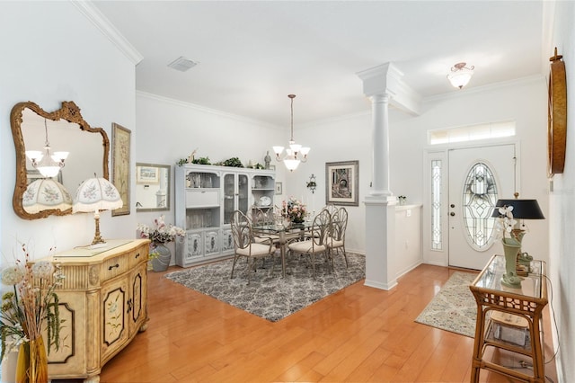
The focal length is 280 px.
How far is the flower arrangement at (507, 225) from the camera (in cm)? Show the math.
Edge pixels: (504, 205), (511, 244)
Real size: about 30.4 cm
Size in pixels = sqrt((511 - 504)^2 + (244 - 205)^2) = 40 px
Distance from the camera = focal length * real size / size in pixels = 280 * 30.4 / 40 = 212.8 cm
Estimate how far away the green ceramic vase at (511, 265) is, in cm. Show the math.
Edge pixels: (511, 237), (511, 287)
Real size: about 36.8 cm
Size in pixels = 287 - 237 = 50 px
Distance from the camera = focal length * real size / size in pixels = 280 * 36.8 / 50 = 206.1 cm
